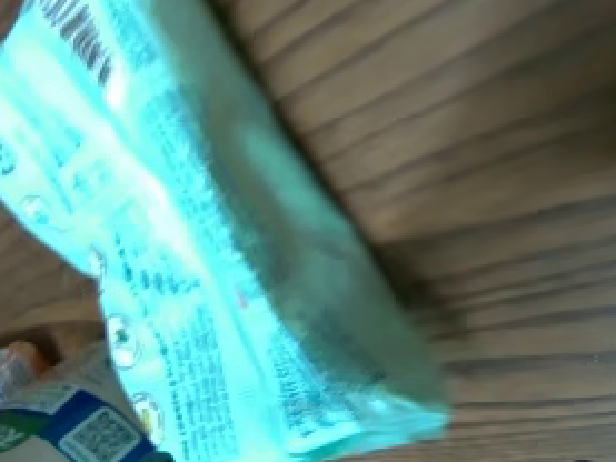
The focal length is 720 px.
Q1. Distance of the spot at 203,183 from camera < 0.09 m?
A1. No

Q2. How far off is the spot at 343,29 from the spot at 323,358?
A2. As the crow flies, the spot at 323,358 to the spot at 343,29 is 0.061 m.

Q3. Quick one: depth of the spot at 43,334?
A3. From the viewpoint of this photo, the spot at 43,334 is 0.238 m away.

